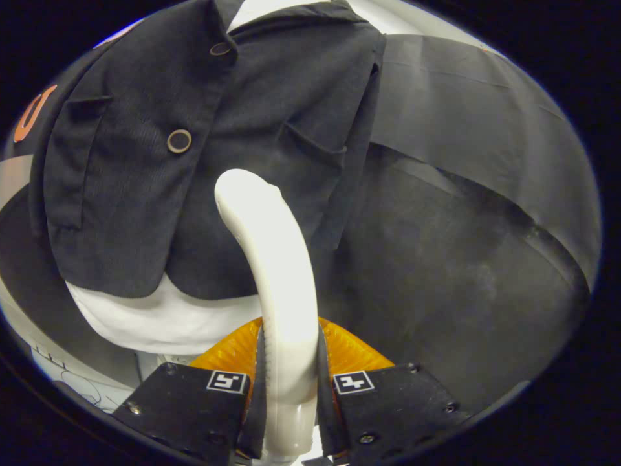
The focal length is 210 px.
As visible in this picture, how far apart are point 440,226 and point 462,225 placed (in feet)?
0.165

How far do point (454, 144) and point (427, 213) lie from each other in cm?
18.4

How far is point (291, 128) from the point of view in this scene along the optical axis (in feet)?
0.527

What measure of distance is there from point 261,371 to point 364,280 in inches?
18.11

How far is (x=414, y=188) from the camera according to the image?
400mm

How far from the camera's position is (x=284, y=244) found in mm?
118

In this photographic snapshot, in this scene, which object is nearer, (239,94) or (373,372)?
(373,372)

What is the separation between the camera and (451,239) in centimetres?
34.5

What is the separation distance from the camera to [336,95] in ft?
0.543

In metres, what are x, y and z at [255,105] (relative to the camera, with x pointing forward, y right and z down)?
(0.130, -0.041, -0.116)

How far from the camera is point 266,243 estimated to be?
115 millimetres

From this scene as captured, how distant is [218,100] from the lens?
11.3cm

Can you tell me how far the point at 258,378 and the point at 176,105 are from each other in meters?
0.193

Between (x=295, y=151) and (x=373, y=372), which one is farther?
(x=295, y=151)

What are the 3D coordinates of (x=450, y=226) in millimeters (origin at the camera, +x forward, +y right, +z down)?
(346, 280, -15)

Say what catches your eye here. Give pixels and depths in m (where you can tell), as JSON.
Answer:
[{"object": "dark jacket", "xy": [187, 142]}, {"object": "steamer", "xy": [272, 272], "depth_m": 0.112}]

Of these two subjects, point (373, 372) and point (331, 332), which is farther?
point (331, 332)

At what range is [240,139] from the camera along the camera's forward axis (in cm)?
14.2
